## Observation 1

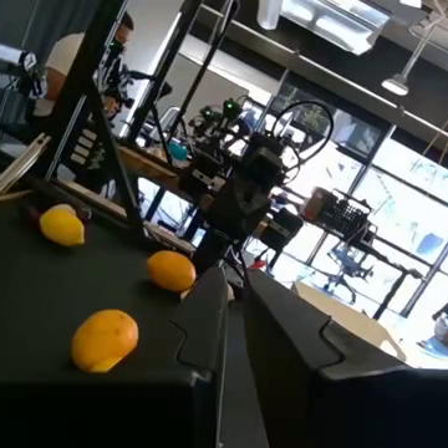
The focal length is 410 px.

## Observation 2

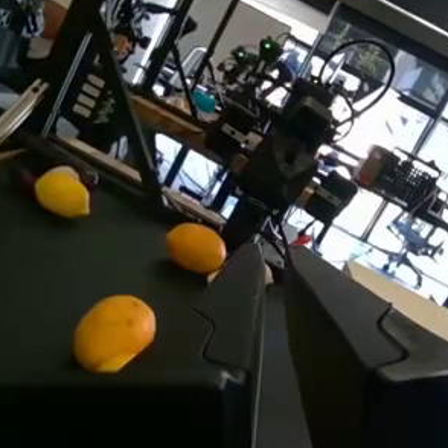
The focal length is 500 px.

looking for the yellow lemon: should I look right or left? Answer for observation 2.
left
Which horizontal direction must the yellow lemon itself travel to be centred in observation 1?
right
